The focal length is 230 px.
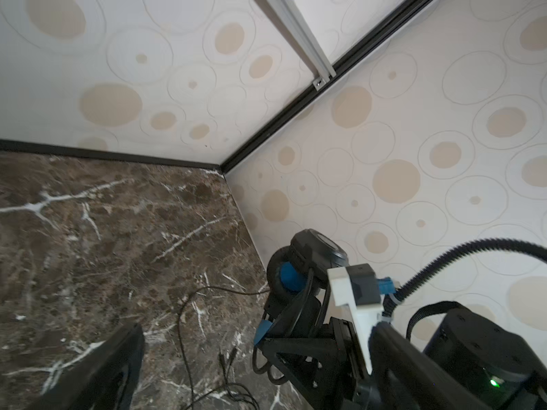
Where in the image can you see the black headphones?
(303, 270)

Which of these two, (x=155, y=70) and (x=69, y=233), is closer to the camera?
(x=69, y=233)

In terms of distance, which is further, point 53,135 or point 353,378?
point 53,135

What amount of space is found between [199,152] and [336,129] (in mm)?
413

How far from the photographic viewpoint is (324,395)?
0.24 metres

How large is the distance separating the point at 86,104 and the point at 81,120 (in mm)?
41

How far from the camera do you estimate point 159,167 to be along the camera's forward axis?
22.13 inches

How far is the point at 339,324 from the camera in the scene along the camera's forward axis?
11.18 inches

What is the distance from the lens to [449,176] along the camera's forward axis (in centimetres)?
56.8

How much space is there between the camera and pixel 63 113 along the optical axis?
0.37 metres

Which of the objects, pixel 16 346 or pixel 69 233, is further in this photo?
pixel 69 233

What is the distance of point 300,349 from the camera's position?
250 millimetres

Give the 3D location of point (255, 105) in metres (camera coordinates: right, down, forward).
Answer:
(-0.052, -0.256, 0.632)

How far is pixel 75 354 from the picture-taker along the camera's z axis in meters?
0.29

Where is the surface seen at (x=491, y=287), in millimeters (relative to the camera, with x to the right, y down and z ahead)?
(476, 169, 543)

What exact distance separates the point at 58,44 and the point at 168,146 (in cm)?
30.9

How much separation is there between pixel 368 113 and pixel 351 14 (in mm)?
216

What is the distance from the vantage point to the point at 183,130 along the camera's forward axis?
1.867ft
